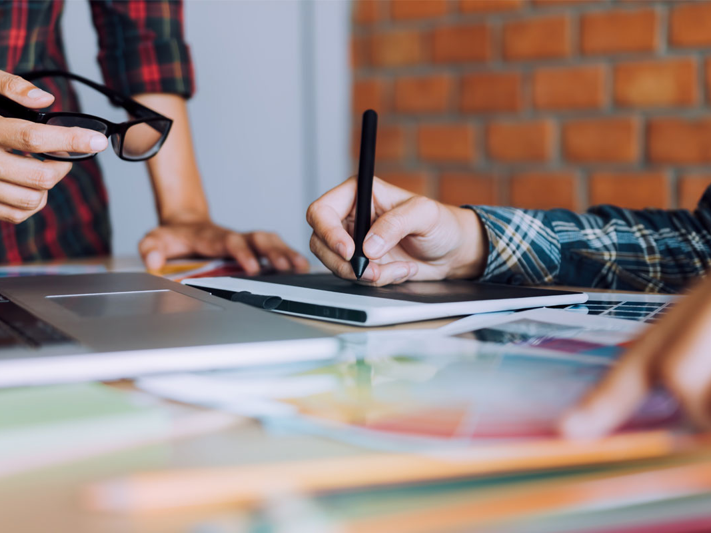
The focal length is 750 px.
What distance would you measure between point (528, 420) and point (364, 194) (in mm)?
430

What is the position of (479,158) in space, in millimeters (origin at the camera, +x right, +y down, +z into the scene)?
(294, -255, 1797)

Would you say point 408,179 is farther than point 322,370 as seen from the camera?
Yes

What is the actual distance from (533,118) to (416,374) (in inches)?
55.9

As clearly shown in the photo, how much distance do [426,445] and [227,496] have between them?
8 cm

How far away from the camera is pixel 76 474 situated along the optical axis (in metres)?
0.26

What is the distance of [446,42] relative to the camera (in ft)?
5.93

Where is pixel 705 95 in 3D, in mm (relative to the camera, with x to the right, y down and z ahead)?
(690, -337, 1505)

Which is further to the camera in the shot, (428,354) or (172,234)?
(172,234)

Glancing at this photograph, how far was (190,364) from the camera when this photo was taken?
1.27 ft

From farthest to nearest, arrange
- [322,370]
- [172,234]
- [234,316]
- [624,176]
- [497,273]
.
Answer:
[624,176] → [172,234] → [497,273] → [234,316] → [322,370]

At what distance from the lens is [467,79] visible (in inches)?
70.5

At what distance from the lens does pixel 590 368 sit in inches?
15.5

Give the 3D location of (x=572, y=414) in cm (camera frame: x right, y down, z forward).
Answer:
(8, 6, 29)

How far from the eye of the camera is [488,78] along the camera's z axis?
1756mm

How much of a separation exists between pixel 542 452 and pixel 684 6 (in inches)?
58.1

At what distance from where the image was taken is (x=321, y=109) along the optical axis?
2.09 metres

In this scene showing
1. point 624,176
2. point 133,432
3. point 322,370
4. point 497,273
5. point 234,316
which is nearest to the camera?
point 133,432

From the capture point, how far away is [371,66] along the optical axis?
1953 millimetres

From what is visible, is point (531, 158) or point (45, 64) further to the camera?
point (531, 158)

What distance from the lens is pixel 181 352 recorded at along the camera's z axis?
0.39 metres

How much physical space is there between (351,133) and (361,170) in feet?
4.48

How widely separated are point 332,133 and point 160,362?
69.8 inches
